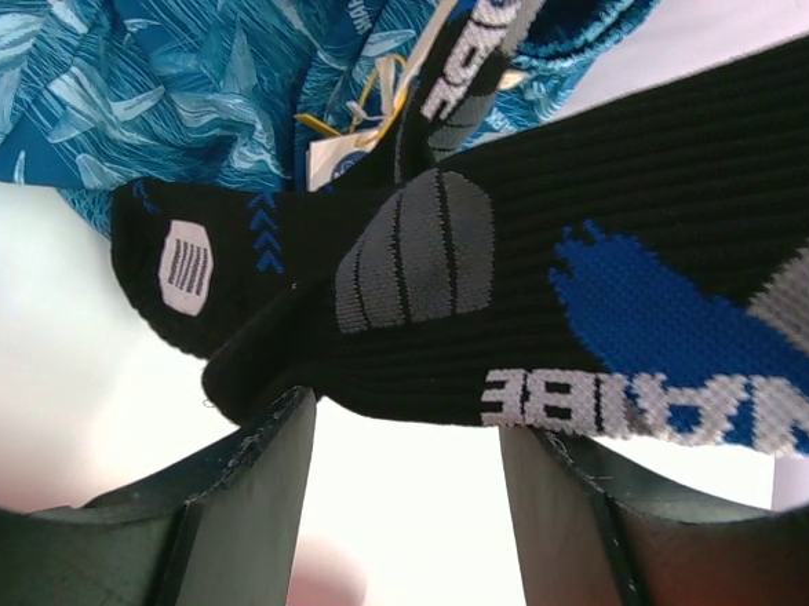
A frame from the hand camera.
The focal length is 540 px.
Question: How far should the end effector advance along its axis to be level with the blue patterned cloth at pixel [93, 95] in metres?
Answer: 0.146 m

Question: The blue patterned cloth - right of the hand or not? Answer yes or no.
Answer: No

Question: Would the gripper have to move left or right to meet the sock at pixel [622, 269]?
Answer: Right

